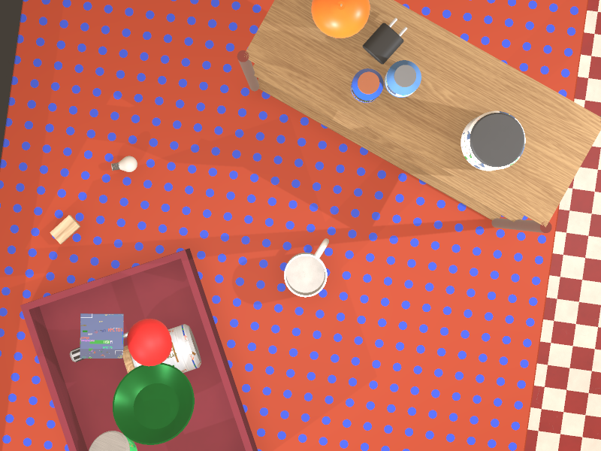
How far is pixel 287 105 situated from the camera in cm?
310.3

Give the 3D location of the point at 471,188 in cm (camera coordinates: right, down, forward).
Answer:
(27.5, -6.0, 278.6)

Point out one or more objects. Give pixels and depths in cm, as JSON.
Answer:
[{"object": "block", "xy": [64, 229], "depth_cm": 308.9}, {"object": "jar", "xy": [493, 140], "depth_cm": 236.0}]

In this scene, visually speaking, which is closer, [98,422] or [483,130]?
[483,130]

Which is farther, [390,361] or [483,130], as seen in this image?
[390,361]

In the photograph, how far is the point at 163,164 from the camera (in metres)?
3.105

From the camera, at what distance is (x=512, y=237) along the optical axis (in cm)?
310.6

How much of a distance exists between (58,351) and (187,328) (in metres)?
0.245

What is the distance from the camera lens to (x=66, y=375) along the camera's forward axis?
10.190 ft

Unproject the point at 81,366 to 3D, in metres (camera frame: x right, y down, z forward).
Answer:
(-0.392, 0.252, 3.106)

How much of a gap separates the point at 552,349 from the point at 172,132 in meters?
1.111

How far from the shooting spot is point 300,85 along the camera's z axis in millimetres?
2475

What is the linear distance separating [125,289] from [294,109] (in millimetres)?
441

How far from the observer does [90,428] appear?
3.107 metres

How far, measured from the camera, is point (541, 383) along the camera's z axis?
376.9 cm

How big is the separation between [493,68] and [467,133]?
14.4cm

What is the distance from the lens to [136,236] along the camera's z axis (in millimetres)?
3106

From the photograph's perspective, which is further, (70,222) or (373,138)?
(70,222)
